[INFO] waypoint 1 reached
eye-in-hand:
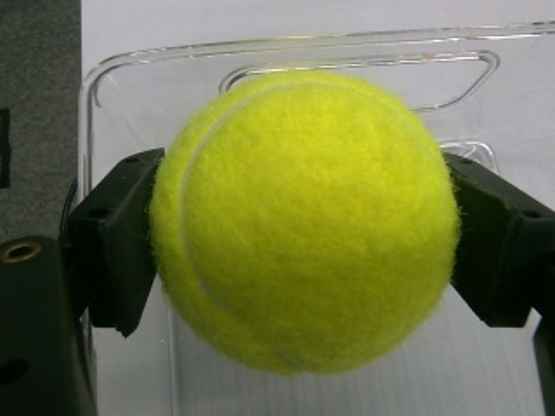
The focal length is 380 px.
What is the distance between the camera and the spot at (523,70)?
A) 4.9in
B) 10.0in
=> A) 4.9in
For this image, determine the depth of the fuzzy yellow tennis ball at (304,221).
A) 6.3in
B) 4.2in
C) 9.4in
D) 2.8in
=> D) 2.8in
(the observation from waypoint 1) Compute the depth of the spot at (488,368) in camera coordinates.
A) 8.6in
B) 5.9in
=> B) 5.9in
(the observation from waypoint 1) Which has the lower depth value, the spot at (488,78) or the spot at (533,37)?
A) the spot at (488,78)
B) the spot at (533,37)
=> B) the spot at (533,37)
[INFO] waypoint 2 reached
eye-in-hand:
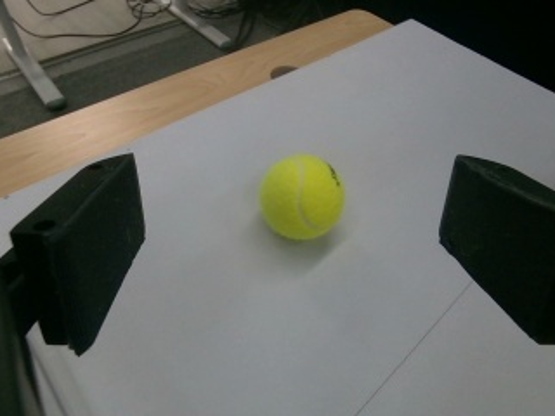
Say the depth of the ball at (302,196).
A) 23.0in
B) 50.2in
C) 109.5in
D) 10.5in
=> D) 10.5in
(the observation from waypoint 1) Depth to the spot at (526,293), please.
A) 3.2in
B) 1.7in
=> A) 3.2in
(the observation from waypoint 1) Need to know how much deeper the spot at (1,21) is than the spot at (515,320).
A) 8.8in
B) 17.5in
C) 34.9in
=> C) 34.9in
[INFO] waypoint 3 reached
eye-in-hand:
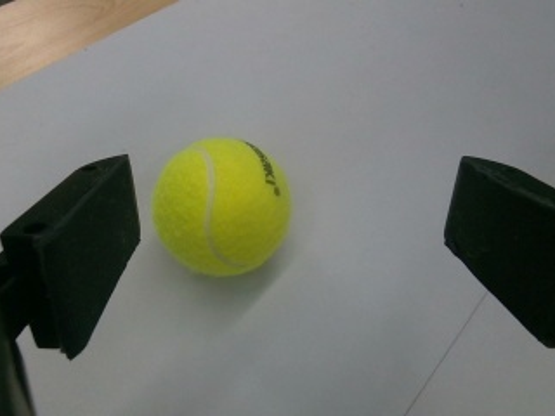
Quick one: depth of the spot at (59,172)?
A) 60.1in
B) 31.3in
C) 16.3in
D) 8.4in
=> D) 8.4in
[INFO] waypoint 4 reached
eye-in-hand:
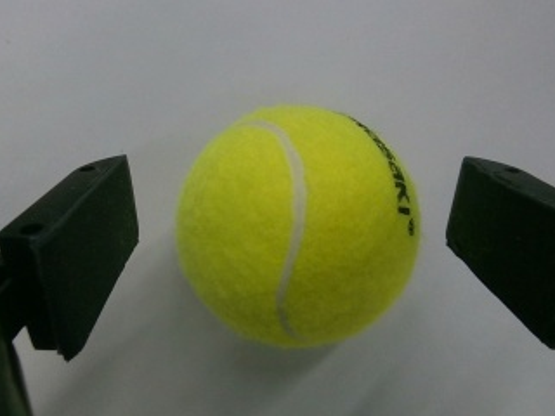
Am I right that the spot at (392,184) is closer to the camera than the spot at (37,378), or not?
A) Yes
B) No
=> A) Yes
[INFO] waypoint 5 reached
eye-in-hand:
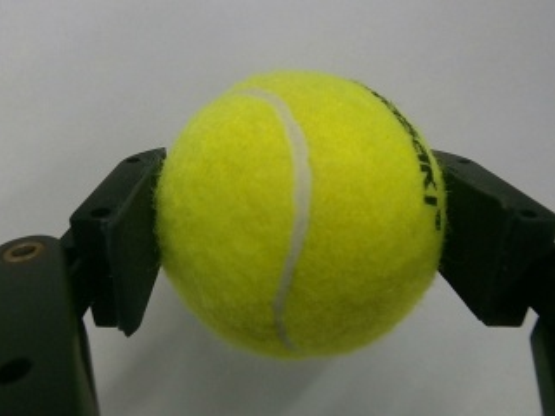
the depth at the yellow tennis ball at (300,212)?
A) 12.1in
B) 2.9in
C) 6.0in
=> B) 2.9in
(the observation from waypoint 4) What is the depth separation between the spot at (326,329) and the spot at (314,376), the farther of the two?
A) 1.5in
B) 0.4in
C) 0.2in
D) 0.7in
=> A) 1.5in
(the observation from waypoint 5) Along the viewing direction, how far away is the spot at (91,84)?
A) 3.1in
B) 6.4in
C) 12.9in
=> B) 6.4in
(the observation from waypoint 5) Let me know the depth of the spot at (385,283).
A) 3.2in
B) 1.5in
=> A) 3.2in
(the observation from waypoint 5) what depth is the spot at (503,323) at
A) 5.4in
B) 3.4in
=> B) 3.4in
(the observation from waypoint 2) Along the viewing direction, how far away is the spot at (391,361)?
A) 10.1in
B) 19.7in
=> A) 10.1in
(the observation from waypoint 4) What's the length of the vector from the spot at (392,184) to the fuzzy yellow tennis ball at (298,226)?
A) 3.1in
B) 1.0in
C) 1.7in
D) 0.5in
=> B) 1.0in
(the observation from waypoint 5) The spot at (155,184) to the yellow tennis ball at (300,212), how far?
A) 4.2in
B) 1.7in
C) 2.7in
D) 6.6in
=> B) 1.7in
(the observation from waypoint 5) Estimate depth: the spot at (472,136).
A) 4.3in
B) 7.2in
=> B) 7.2in
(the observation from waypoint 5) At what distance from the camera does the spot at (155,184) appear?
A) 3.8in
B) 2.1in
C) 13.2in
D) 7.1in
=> A) 3.8in
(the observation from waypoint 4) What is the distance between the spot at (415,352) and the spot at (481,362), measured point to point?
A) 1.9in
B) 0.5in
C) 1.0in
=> C) 1.0in
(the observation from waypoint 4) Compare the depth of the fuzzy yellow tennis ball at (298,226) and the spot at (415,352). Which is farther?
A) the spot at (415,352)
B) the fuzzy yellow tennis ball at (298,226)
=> A) the spot at (415,352)
